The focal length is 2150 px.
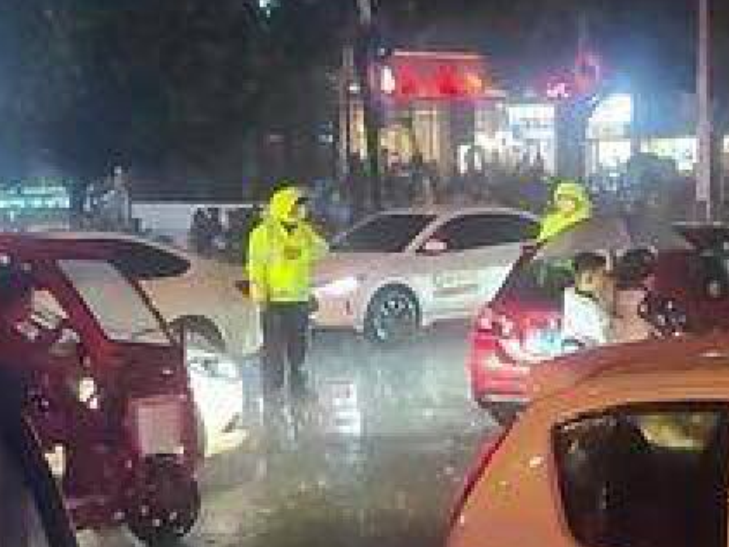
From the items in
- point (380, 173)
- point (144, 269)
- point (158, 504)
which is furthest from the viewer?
point (380, 173)

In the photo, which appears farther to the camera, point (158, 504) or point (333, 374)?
point (333, 374)

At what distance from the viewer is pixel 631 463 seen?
5774 mm

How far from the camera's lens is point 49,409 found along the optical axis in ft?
38.1

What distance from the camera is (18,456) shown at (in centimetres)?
549

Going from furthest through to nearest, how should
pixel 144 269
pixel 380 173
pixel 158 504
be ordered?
pixel 380 173, pixel 144 269, pixel 158 504

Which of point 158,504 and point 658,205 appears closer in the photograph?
point 158,504

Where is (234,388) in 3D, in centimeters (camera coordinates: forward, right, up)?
(1401, -83, -75)

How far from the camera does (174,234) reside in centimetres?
4541

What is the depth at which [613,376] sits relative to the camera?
19.4 ft

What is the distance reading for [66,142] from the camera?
42897 mm

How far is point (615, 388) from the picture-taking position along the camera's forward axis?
584 cm

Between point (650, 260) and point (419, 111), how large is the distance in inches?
1380

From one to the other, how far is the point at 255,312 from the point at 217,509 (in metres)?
9.79

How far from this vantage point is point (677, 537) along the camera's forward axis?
545cm

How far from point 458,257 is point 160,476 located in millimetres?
12239

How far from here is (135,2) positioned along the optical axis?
4147 centimetres

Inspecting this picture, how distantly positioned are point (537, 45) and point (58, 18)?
31.8 feet

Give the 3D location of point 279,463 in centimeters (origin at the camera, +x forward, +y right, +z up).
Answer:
(1533, -60, -134)

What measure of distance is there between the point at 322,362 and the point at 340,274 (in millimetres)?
1651

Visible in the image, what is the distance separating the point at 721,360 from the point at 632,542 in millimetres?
540

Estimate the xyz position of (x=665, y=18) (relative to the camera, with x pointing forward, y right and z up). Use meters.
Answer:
(37.33, 5.24, 4.45)

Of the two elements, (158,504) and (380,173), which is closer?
(158,504)
